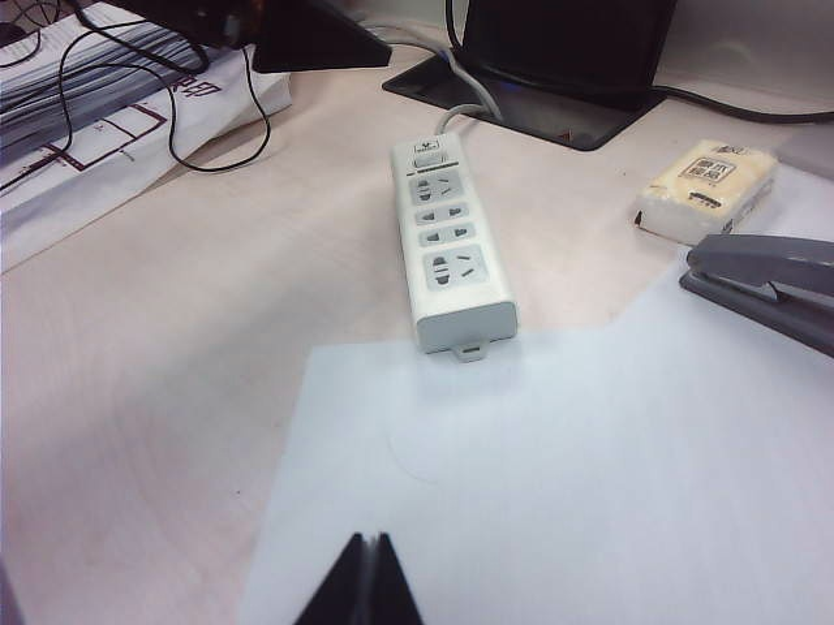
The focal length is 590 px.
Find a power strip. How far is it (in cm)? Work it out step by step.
Position in the image: (461, 298)
Edge pixels: (404, 257), (491, 240)
Span in pixels = √((491 - 404)² + (257 - 240)²) = 89 px
True span ≈ 5.2 cm
Distance = focal length · true span / span in pixels = 590 · 5.2 / 89 = 34.5 cm
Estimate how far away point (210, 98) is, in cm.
60.0
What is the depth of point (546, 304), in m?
0.353
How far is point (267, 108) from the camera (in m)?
0.600
